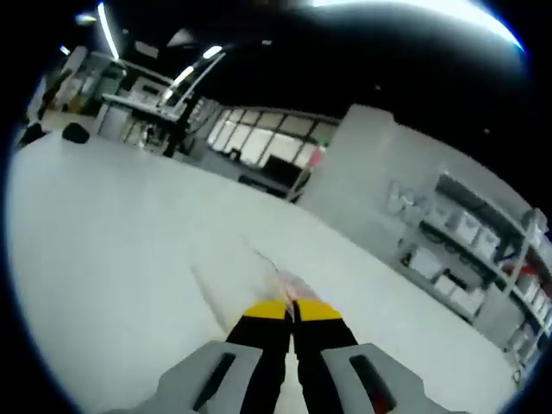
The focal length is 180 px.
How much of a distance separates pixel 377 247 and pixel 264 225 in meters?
2.293

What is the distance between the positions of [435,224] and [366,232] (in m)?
1.012

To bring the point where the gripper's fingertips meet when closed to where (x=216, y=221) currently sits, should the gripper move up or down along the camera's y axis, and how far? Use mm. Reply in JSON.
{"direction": "up", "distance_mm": 44}

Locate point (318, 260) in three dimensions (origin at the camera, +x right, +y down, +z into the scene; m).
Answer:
(0.067, 0.098, 0.382)

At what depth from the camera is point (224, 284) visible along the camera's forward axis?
0.530 feet

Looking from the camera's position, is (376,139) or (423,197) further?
(376,139)

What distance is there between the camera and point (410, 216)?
6.877ft

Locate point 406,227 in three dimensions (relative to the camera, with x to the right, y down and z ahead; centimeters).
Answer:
(161.1, 17.1, 209.6)

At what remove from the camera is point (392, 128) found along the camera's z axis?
7.425 ft

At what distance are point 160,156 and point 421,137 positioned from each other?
3041mm

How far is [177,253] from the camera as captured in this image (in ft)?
0.522

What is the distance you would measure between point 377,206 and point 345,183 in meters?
0.579

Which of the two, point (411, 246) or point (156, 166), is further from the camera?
point (411, 246)

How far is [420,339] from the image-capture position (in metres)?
0.207

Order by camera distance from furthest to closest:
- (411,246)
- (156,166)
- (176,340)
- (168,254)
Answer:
(411,246), (156,166), (168,254), (176,340)

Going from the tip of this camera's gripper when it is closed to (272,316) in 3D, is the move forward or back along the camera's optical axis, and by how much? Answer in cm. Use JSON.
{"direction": "back", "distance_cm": 4.7}

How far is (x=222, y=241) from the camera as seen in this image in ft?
0.790

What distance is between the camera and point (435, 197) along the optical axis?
1.811 meters

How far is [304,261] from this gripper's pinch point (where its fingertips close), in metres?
0.204

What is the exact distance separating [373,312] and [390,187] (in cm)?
245.2

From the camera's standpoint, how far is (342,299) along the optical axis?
0.832 feet

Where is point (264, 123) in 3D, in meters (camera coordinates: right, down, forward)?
(-0.612, -2.394, 4.365)

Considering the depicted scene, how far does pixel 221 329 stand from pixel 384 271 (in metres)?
0.683

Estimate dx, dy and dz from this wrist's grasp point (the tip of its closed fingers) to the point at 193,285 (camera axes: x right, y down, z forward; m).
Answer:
(-0.093, 0.006, 0.008)

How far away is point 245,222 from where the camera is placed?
0.367m

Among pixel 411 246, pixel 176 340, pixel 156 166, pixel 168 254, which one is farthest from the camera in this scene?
pixel 411 246

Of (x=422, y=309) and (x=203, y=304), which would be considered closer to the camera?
(x=203, y=304)
